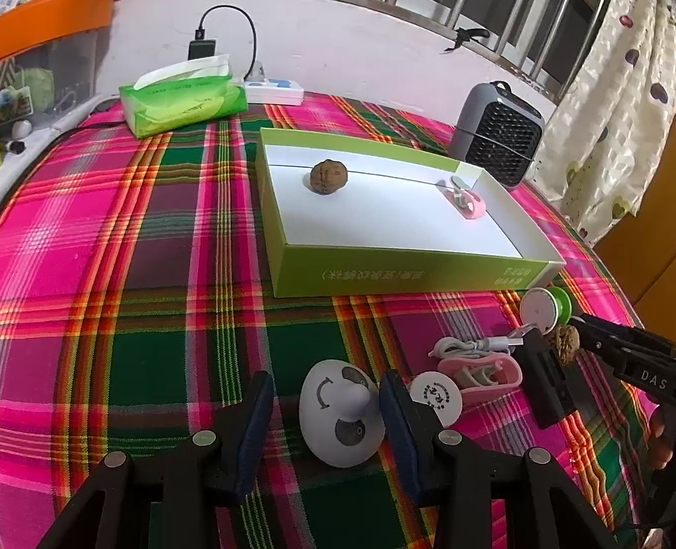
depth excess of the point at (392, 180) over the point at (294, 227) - 3.4 inches
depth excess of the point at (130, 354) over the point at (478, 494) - 2.5 inches
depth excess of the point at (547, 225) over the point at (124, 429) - 10.8 inches
